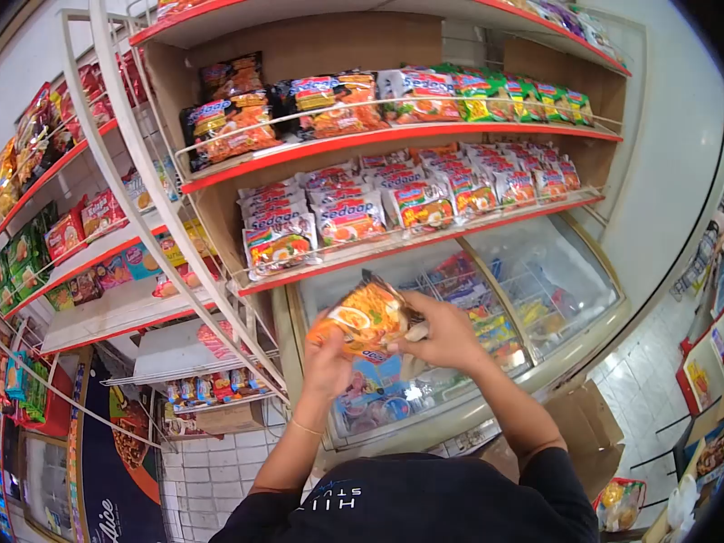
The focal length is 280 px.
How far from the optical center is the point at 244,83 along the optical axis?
0.44 meters

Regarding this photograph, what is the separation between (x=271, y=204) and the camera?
0.60 meters

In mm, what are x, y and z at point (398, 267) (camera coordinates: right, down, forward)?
(132, -16, 995)

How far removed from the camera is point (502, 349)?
0.80 metres

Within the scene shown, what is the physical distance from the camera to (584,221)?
2.750 ft

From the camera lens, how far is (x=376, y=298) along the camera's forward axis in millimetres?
302

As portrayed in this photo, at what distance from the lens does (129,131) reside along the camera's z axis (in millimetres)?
203

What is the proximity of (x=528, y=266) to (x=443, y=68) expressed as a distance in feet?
2.59

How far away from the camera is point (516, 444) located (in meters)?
0.29

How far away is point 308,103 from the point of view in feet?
1.14

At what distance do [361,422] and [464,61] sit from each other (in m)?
1.16

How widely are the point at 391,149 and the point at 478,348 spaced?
1.899 ft

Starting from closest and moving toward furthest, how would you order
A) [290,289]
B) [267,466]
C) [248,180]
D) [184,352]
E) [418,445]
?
[267,466] < [418,445] < [248,180] < [290,289] < [184,352]

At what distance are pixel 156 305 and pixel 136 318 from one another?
101 millimetres

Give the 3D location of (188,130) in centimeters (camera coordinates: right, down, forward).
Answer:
(-26.6, -22.4, 32.9)

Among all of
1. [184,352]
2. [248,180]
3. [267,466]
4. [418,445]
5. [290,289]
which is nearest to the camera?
[267,466]

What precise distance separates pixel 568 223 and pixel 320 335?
110.0cm

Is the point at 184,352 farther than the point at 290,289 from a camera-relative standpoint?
Yes

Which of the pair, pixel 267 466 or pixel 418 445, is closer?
pixel 267 466

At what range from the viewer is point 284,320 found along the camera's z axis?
0.66 m

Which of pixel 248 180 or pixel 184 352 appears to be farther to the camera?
pixel 184 352

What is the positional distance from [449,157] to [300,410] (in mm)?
702

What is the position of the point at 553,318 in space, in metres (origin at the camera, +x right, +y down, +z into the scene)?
(0.716, 0.166, 0.843)
